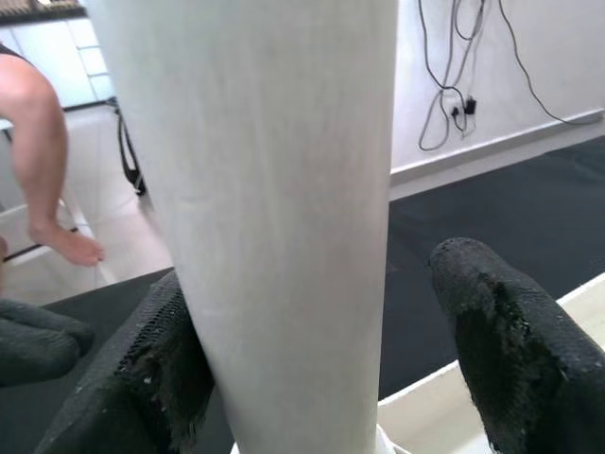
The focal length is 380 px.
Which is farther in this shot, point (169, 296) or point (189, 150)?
point (169, 296)

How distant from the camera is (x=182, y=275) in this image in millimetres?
60

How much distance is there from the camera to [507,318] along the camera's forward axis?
2.60 inches

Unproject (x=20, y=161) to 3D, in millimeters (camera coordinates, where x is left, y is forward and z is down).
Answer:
(727, 968, -168)

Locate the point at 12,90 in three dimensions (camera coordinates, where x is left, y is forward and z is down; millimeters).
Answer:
(687, 892, -322)

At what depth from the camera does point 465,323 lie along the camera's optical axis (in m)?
0.077

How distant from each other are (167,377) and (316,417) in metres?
0.028

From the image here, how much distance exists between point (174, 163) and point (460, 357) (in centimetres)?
7.0

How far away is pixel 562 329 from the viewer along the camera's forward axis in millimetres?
62

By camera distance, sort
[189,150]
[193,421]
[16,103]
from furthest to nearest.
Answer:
[16,103]
[193,421]
[189,150]

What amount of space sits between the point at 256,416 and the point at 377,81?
0.198ft

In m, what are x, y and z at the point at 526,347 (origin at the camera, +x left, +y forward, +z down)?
(-0.035, 0.061, 0.019)

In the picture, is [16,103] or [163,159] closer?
[163,159]

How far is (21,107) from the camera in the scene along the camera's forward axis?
0.908m

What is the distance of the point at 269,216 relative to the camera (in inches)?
2.04

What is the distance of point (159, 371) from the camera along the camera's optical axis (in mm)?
63

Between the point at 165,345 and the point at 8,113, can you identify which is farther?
the point at 8,113

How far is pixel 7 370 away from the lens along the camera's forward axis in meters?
0.162

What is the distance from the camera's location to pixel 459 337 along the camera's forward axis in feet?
0.261

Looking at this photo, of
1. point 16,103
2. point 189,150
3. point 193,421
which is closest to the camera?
point 189,150

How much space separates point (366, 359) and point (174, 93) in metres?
0.055
